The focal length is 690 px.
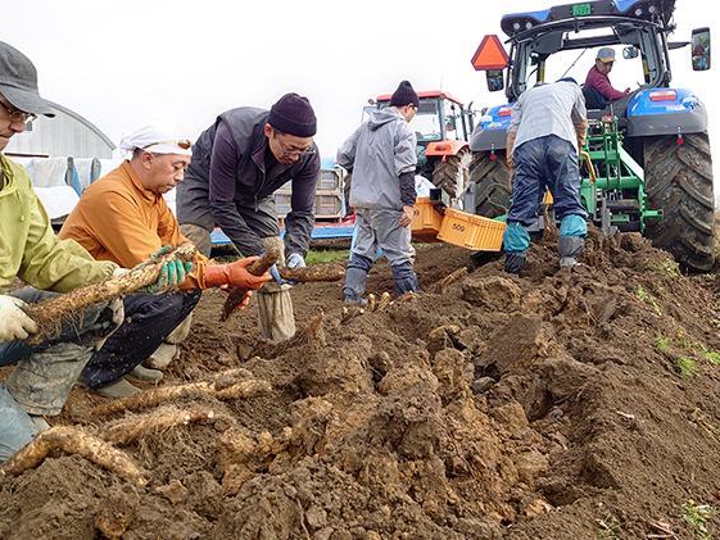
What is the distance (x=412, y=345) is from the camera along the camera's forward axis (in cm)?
331

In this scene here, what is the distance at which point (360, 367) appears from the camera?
2660mm

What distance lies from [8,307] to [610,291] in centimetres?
353

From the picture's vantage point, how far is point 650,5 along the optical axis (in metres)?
6.51

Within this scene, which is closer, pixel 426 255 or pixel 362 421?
pixel 362 421

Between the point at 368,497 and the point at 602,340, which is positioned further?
the point at 602,340

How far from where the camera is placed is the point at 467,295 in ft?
13.9

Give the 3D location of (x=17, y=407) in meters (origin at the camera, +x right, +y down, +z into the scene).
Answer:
(-1.18, 0.47, 2.39)

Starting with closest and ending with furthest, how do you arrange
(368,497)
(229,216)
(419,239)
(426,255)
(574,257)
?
1. (368,497)
2. (229,216)
3. (574,257)
4. (419,239)
5. (426,255)

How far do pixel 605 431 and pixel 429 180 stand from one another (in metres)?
8.27

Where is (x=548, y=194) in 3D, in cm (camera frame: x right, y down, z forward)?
(171, -69, 627)

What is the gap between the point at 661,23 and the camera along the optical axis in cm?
669

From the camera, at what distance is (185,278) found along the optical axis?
9.55ft

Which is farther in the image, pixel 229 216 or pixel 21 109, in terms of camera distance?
pixel 229 216

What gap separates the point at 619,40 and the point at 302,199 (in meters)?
4.39

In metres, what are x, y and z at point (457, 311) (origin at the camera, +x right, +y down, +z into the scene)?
(0.56, 0.24, 3.99)

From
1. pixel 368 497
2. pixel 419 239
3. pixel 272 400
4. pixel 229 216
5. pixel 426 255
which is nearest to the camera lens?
pixel 368 497

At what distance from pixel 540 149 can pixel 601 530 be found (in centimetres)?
380

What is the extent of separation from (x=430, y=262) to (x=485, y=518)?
19.1 feet

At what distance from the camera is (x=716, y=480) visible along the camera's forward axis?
2.35 meters

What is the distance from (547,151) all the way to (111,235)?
3.41 m

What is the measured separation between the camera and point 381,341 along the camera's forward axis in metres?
3.31

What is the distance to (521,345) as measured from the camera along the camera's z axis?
306cm
